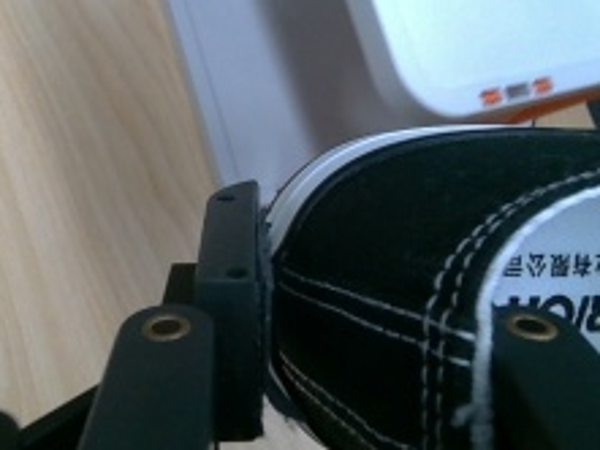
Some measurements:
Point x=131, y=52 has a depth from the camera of 329 millimeters.
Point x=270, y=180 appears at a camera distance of 348 millimeters.
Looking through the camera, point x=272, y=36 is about 364 millimeters away.
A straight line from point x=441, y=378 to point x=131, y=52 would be 304 millimeters long.
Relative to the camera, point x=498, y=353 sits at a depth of 70 millimeters.
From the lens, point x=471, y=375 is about 70 millimeters away.
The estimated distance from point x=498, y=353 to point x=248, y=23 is 325 millimeters.
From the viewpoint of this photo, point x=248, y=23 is 358 millimeters away.
